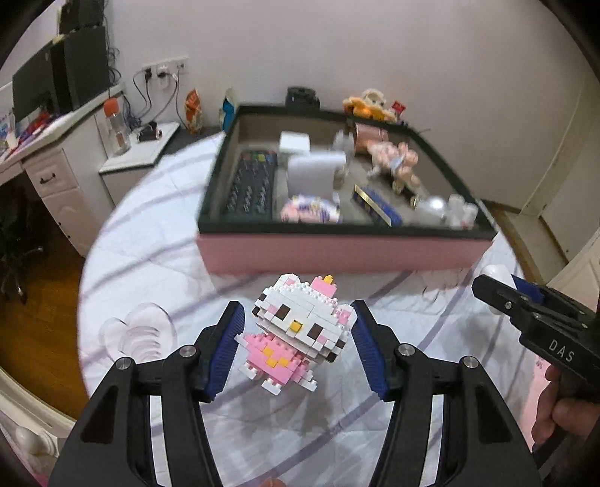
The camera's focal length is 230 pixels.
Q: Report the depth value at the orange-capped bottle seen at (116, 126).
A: 64.7cm
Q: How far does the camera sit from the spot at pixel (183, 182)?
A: 23.7cm
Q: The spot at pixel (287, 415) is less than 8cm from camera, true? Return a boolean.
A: false
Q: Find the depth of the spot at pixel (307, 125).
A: 30.4cm
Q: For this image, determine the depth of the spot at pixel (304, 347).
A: 9.1cm
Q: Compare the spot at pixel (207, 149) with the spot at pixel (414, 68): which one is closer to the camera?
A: the spot at pixel (207, 149)
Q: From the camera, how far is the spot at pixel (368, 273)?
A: 19.3cm
